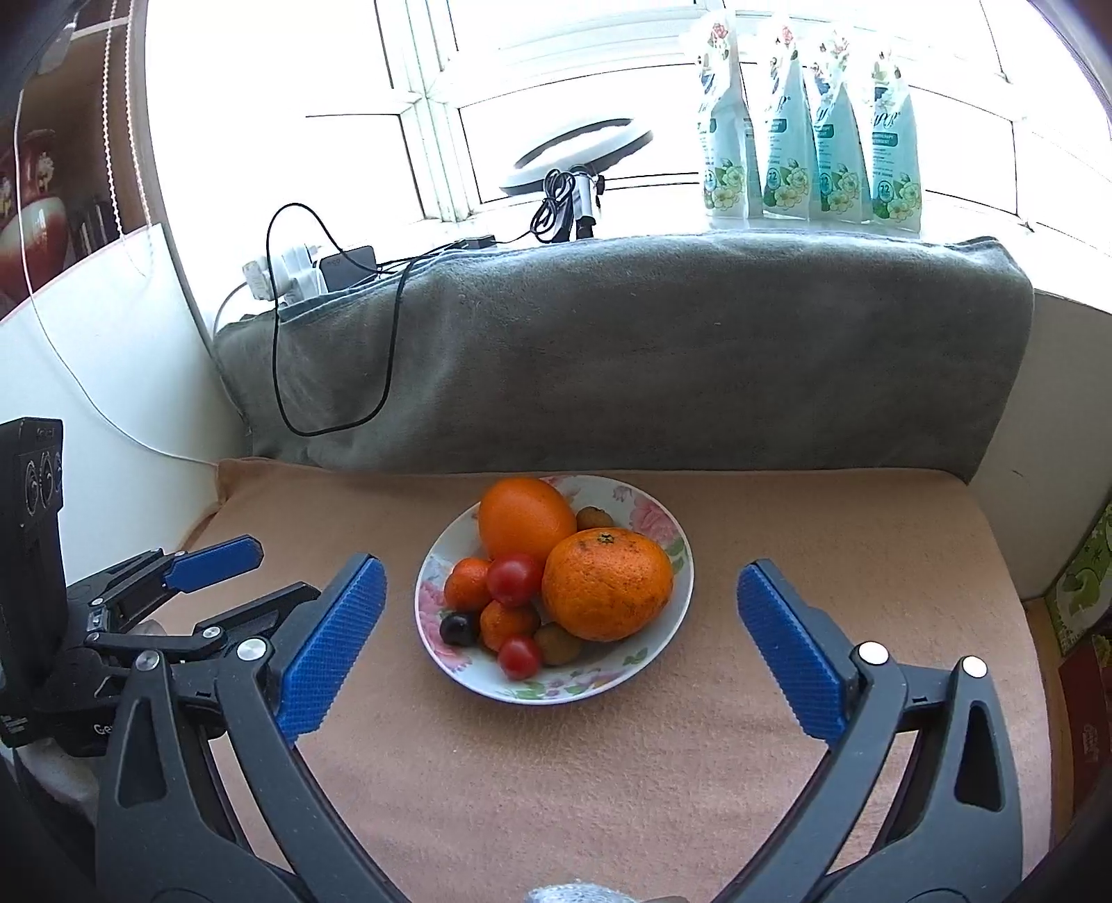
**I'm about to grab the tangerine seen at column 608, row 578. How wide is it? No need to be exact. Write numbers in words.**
Three inches.

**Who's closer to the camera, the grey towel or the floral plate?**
The floral plate.

